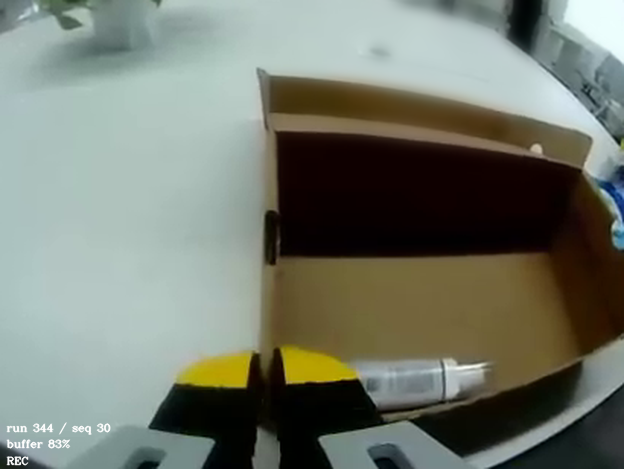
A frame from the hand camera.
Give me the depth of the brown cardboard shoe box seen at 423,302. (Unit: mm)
223 mm
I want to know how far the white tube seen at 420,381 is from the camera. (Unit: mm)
163 mm
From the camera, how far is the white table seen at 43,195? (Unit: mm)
234 mm
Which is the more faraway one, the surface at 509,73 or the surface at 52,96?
the surface at 509,73
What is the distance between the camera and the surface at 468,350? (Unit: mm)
202 mm
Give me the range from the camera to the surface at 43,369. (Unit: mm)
149 mm
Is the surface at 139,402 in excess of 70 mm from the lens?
yes
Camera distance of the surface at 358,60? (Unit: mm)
478 mm
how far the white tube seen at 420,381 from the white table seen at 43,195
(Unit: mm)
355 mm
